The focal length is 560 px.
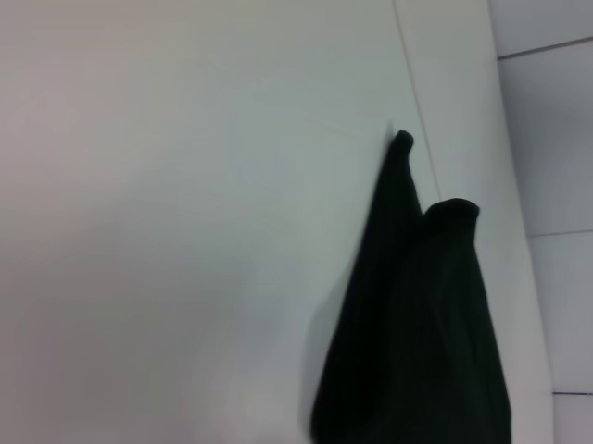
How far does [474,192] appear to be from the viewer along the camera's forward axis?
596 mm

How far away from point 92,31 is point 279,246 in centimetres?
9.5

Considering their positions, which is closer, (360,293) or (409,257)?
(360,293)

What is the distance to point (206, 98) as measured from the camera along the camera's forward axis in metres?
0.167

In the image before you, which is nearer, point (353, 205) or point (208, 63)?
point (208, 63)

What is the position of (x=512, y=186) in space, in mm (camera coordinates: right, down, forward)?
(367, -65, 938)

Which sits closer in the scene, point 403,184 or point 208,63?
point 208,63

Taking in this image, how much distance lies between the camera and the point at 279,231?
199mm

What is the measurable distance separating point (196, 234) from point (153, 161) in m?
0.024

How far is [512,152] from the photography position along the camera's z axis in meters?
1.019

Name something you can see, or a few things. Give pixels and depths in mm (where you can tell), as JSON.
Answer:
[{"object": "shirt", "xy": [418, 324]}, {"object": "pale tabletop", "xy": [184, 231], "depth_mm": 151}]

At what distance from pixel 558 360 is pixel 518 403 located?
560mm

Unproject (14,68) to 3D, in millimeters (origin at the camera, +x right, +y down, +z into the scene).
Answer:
(-53, -30, 110)

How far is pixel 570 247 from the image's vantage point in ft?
3.612

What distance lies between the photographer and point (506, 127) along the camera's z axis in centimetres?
93.7

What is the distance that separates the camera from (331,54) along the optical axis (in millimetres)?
266

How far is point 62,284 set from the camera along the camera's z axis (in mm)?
115

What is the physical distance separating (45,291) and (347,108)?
0.197m
